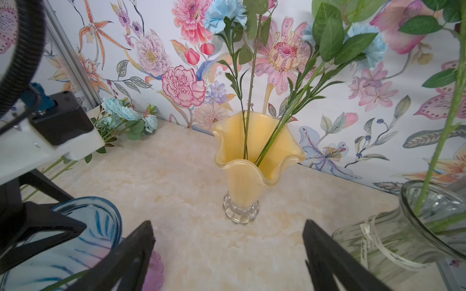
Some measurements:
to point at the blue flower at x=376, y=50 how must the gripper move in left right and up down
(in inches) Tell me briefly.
Slide 8 in right and 4 in up.
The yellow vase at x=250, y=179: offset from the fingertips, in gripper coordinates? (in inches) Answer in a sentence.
Move the gripper 1 in right, 3 in down and 5 in forward.
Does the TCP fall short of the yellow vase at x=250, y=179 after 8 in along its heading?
No.
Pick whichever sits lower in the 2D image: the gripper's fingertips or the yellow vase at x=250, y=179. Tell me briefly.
In the 2D image, the gripper's fingertips appear lower than the yellow vase at x=250, y=179.
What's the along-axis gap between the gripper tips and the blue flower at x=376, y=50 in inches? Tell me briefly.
Approximately 7 in.
